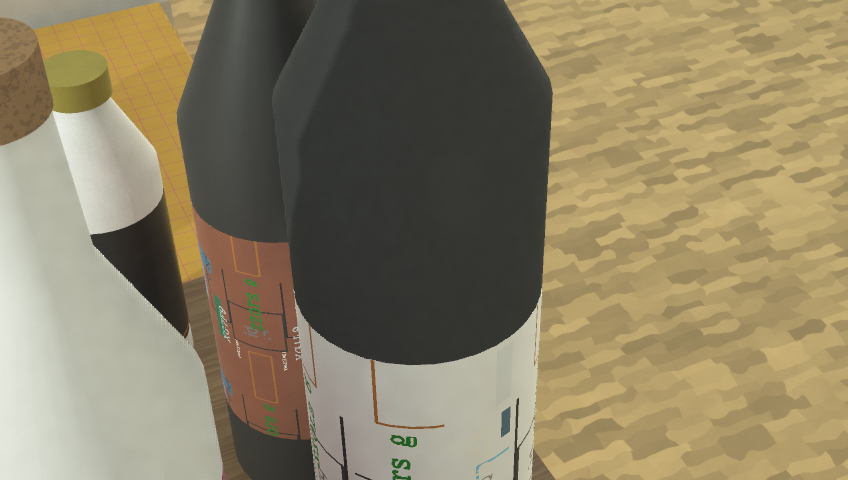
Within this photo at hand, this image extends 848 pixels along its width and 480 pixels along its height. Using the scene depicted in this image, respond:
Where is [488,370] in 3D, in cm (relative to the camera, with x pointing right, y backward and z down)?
(2.2, -41.1, 4.4)

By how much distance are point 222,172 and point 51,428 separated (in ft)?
0.494

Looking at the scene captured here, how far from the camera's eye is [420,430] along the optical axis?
42.0 centimetres

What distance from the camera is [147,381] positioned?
12.80 inches

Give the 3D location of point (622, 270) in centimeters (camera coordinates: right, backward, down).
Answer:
(25.8, -159.1, 4.0)

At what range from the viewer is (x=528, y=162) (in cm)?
37.0

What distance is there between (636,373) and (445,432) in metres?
1.058

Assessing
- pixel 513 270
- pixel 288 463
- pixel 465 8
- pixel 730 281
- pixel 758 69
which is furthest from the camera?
pixel 758 69

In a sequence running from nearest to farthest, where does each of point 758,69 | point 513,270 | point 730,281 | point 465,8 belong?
point 465,8 → point 513,270 → point 730,281 → point 758,69

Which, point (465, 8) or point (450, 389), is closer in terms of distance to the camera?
point (465, 8)

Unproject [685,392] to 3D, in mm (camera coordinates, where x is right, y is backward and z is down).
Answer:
(304, -1422, 177)

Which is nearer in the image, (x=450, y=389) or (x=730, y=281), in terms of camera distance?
(x=450, y=389)

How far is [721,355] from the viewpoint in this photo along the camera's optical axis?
1.468 m

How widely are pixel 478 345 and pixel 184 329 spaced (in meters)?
0.251

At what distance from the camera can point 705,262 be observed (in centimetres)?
160.0

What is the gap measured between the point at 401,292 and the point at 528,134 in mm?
63

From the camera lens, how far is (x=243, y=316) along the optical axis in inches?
19.19

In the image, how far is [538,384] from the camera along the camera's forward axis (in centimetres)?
143.7

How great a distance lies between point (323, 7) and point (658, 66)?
5.525 ft

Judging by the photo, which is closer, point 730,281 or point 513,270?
point 513,270

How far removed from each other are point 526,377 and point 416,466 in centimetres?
5.0

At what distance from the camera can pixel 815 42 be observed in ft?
6.647

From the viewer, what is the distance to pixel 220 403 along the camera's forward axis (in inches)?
23.58
